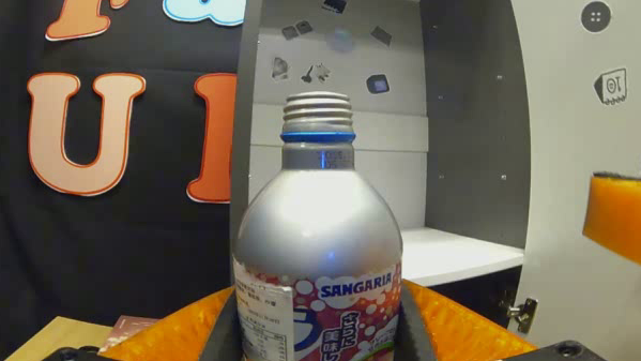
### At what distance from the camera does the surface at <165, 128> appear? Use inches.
about 27.2 in

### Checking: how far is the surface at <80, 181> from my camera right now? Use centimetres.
about 64.8 cm

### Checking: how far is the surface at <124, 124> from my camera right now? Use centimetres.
about 66.8 cm

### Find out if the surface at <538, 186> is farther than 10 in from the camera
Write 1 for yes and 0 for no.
1

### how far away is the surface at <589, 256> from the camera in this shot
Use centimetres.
about 28.7 cm

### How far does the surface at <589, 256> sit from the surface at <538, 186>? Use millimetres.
about 125 mm

